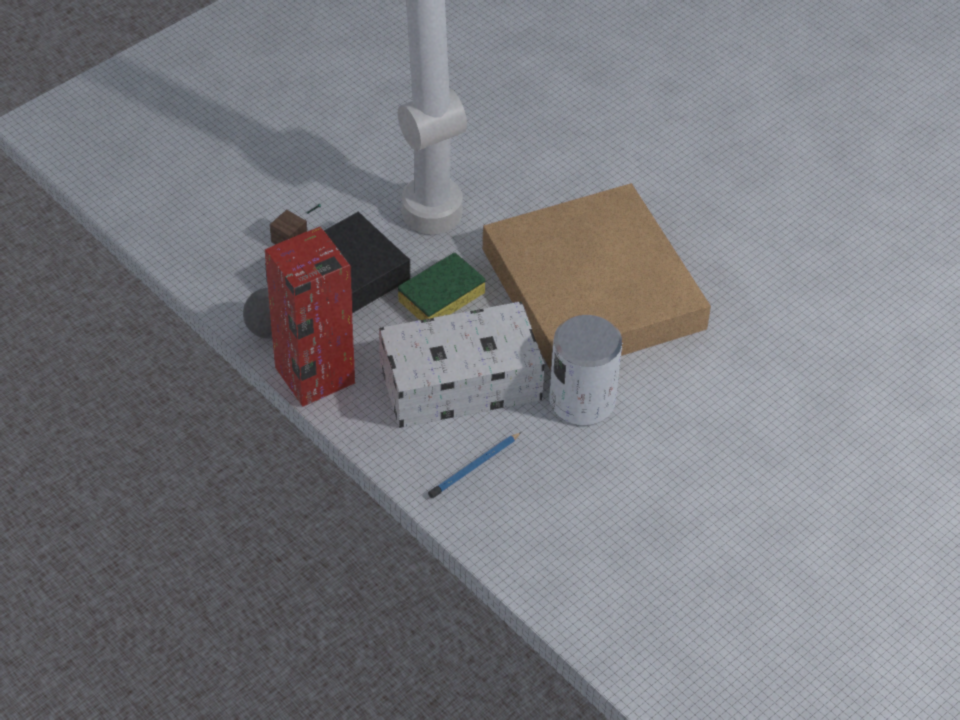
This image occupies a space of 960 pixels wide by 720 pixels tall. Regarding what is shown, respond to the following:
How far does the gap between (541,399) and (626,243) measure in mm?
231

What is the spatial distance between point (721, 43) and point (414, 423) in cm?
75.3

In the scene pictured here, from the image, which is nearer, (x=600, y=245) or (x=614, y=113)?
(x=600, y=245)

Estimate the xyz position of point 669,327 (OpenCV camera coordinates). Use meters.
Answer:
(0.216, -0.037, 2.306)

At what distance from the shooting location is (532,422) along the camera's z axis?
2246 millimetres

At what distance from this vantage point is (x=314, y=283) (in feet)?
6.937

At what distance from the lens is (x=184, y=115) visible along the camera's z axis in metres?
2.552

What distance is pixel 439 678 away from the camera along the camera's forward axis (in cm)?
293.8

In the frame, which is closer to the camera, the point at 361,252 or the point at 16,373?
the point at 361,252

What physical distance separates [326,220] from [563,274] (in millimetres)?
309

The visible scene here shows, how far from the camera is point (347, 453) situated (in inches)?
87.14

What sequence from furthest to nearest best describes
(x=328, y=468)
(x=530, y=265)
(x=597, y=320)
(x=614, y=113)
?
(x=328, y=468) > (x=614, y=113) > (x=530, y=265) > (x=597, y=320)

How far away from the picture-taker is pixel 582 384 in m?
2.186

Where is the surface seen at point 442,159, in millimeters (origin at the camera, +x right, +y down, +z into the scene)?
(-44, -233, 2353)

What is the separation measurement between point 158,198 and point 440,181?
0.353 m

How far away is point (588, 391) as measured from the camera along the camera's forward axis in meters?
2.194

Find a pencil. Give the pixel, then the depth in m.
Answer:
[472,466], 2.195 m

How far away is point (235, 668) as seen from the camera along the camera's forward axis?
9.651ft
